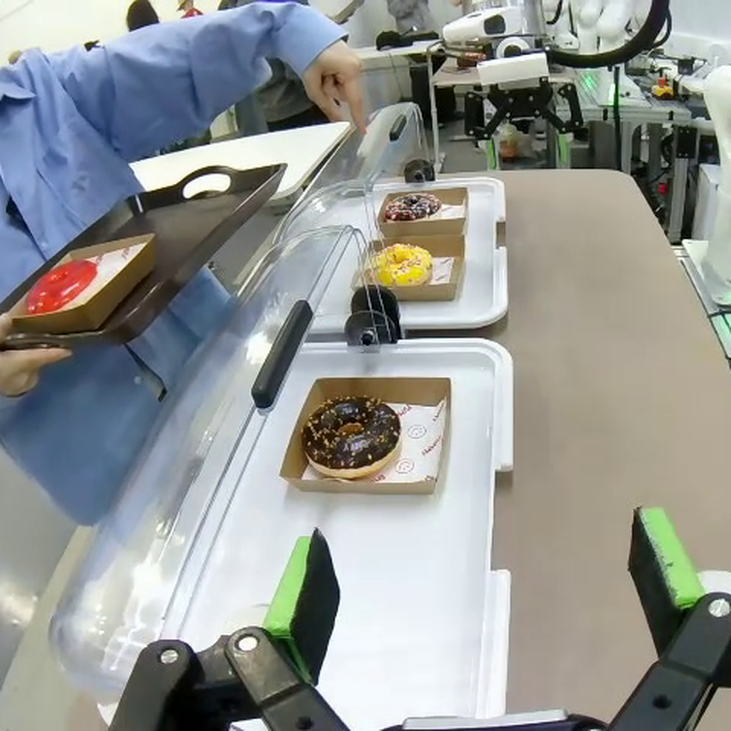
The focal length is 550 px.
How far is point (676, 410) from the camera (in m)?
0.523
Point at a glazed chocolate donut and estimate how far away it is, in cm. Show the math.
Pixel: (349, 437)
Opposite edges: (302, 438), (399, 438)
Apparent size = 399 − 302 = 97 px
True size ≈ 9.0 cm
Distance = focal length × true size / apparent size = 550 × 9.0 / 97 = 51.0 cm
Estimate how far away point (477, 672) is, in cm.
34.3
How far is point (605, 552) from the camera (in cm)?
41.7
